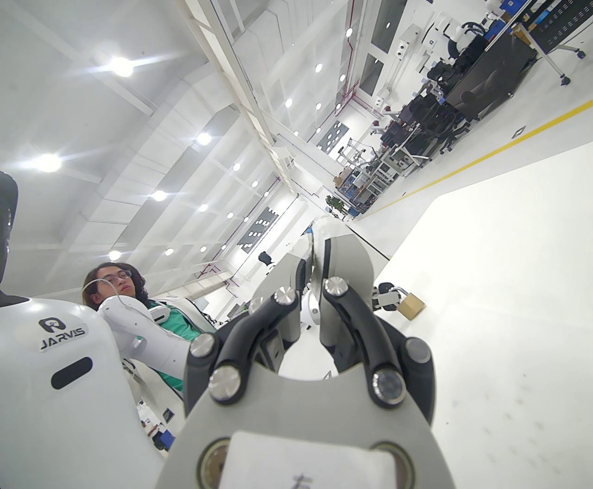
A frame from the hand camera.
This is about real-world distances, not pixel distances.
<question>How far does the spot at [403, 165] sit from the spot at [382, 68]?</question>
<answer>3.11 m.</answer>
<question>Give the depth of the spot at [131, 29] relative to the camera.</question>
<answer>2.39 m.</answer>
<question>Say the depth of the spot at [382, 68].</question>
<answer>6.26 m.</answer>
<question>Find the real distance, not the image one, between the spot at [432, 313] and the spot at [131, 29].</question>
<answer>3.98 m.</answer>
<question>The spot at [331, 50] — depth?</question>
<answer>5.48 m.</answer>
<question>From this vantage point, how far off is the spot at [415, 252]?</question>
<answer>0.61 m.</answer>
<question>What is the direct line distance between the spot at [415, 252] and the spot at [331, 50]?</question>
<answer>6.75 m.</answer>
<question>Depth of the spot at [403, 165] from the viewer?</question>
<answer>5.62 m.</answer>
